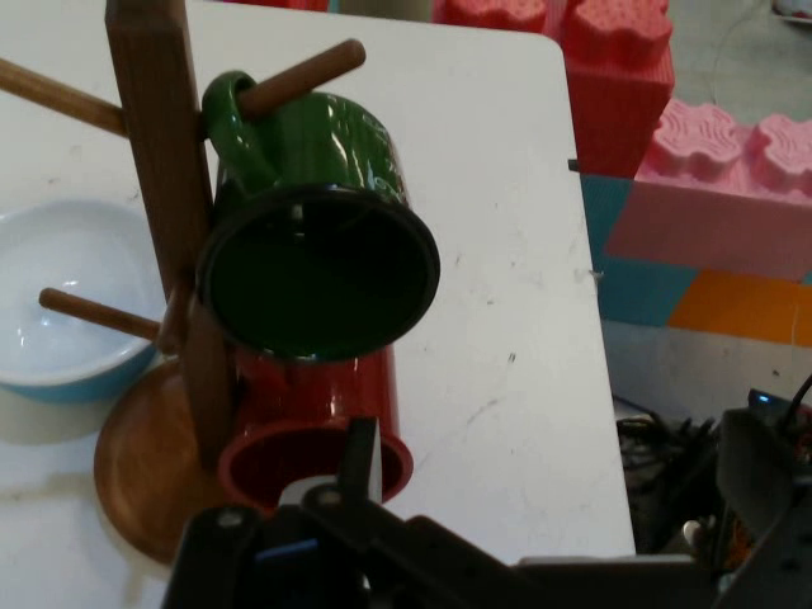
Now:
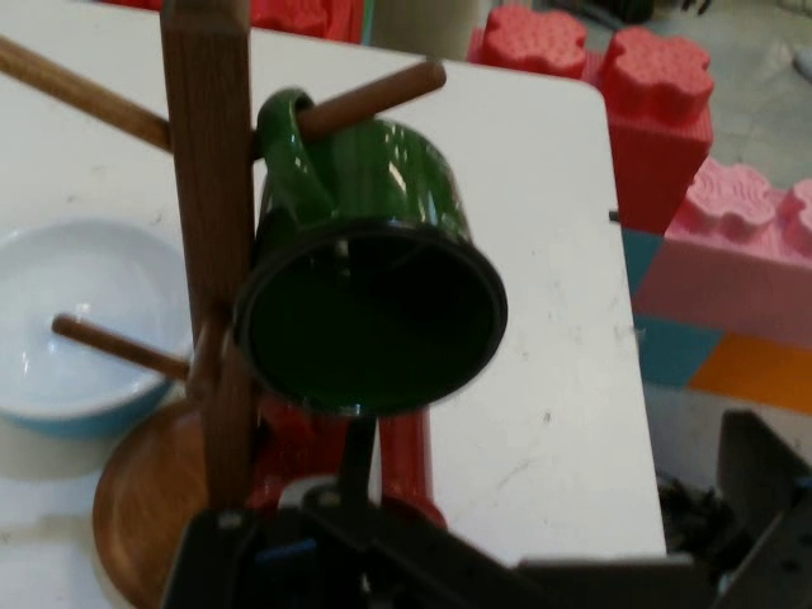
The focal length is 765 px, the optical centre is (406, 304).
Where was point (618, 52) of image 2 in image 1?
[578, 1]
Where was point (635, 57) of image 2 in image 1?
[594, 5]
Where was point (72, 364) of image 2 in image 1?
[65, 336]
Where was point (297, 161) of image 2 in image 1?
[239, 138]
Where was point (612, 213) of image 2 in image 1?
[571, 162]
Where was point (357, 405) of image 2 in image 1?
[312, 354]
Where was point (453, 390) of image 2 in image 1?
[397, 337]
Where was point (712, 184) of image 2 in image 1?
[679, 125]
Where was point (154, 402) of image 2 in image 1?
[143, 366]
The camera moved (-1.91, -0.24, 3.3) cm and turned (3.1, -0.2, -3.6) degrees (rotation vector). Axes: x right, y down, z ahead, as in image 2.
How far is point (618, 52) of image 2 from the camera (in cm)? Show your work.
Match in image 1: (578, 1)
Lens distortion: small
With the camera's turn undone = (578, 1) rotated by (-3.1, 0.2, 3.6) degrees = (595, 59)
Parallax in x = 595 - 618 = -23 px
Pixels from centre = 595 - 406 = 189 px
Depth = (focal length * move right - pixels from centre * move ahead) / parallax = (765 * (-1.91) - 189 * 3.3) / (-23) = (-1461.15 - 623.7) / (-23) = -2084.85 / (-23) = 90.6 cm
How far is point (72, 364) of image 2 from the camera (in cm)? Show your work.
Match in image 1: (65, 336)
Lens distortion: small
With the camera's turn undone = (65, 336) rotated by (-3.1, 0.2, 3.6) degrees = (65, 356)
Parallax in y = 356 - 364 = -8 px, too small to triangulate
Depth: about 48.3 cm
